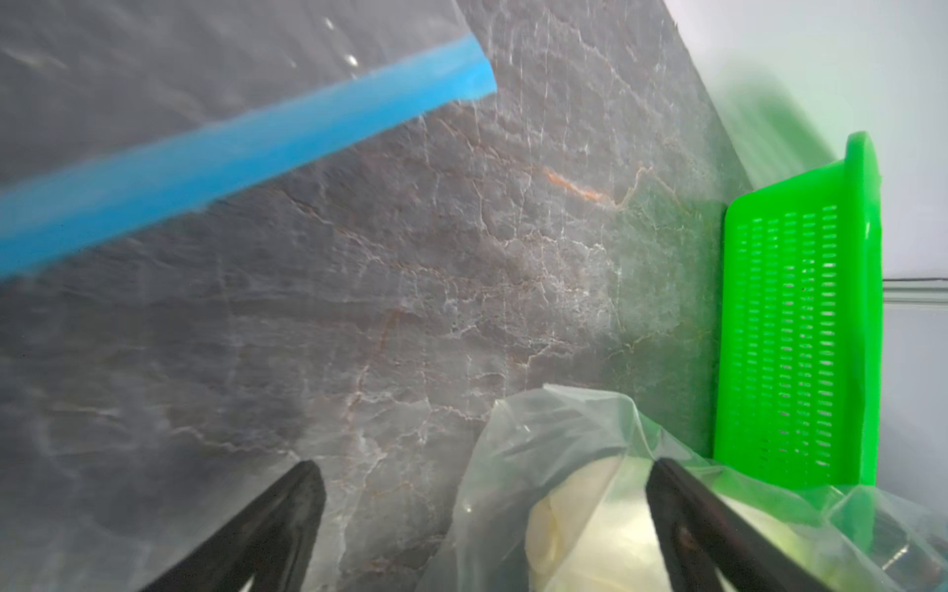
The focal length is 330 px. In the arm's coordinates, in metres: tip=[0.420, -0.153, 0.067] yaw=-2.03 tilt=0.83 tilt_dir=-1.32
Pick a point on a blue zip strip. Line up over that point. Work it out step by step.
Blue zip strip: pixel (84, 204)
Where the gripper would land: (401, 430)
Gap right in the image ≈ -0.078 m
Gap up in the image ≈ 0.064 m
Image right, in the arm's axes = (cos(yaw), sin(yaw)) = (cos(-2.03), sin(-2.03)) = (-0.443, -0.896)
Image up, in the arm's axes = (-sin(yaw), cos(yaw)) = (0.896, -0.443)
Move = gap right · image right + gap up · image up = -0.078 · (-0.443, -0.896) + 0.064 · (0.896, -0.443) = (0.092, 0.042) m
New position = tip + move = (0.420, -0.153) + (0.092, 0.042) = (0.512, -0.111) m
Length of the move = √(0.092² + 0.042²) = 0.101 m
Already lined up (within 0.02 m)? 0.101 ≥ 0.02, so no
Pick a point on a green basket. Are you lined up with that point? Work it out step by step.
Green basket: pixel (801, 319)
Where the gripper would land: (401, 430)
Gap right in the image ≈ 0.321 m
Gap up in the image ≈ 0.034 m
Image right, in the arm's axes = (cos(yaw), sin(yaw)) = (cos(-2.03), sin(-2.03)) = (-0.443, -0.896)
Image up, in the arm's axes = (-sin(yaw), cos(yaw)) = (0.896, -0.443)
Move = gap right · image right + gap up · image up = 0.321 · (-0.443, -0.896) + 0.034 · (0.896, -0.443) = (-0.112, -0.303) m
New position = tip + move = (0.420, -0.153) + (-0.112, -0.303) = (0.308, -0.456) m
Length of the move = √((-0.112)² + (-0.303)²) = 0.323 m
Lined up (within 0.02 m)? 0.323 ≥ 0.02, so no
